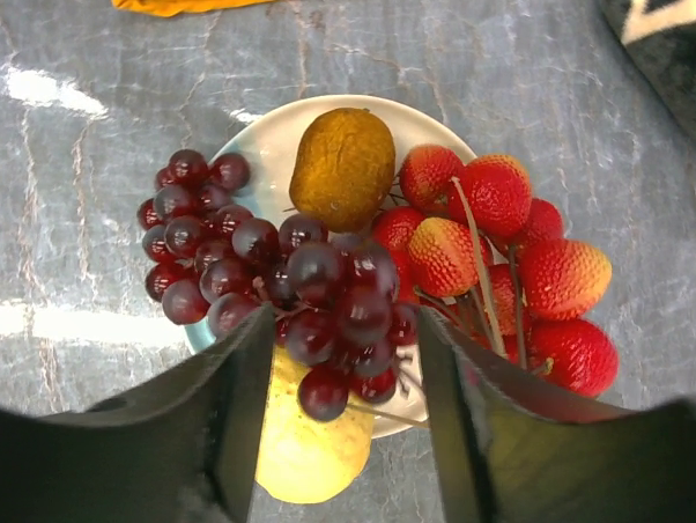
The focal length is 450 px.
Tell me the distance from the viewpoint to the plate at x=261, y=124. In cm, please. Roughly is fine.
about 26 centimetres
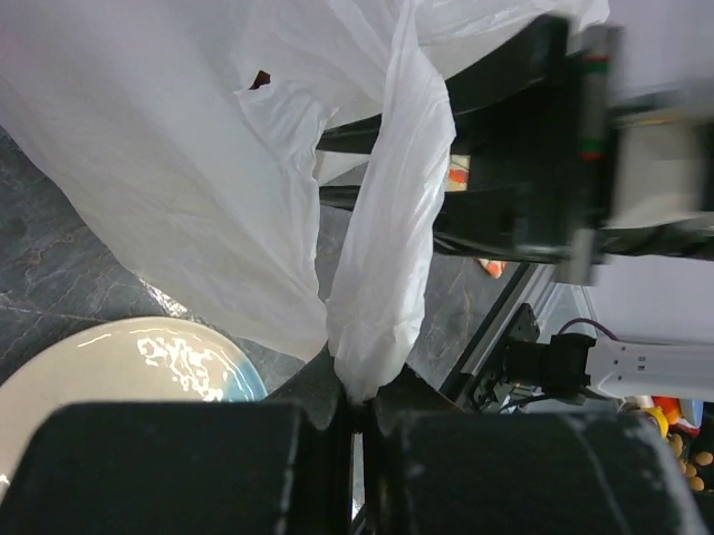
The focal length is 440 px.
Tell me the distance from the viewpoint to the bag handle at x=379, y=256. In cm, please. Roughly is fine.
about 9 centimetres
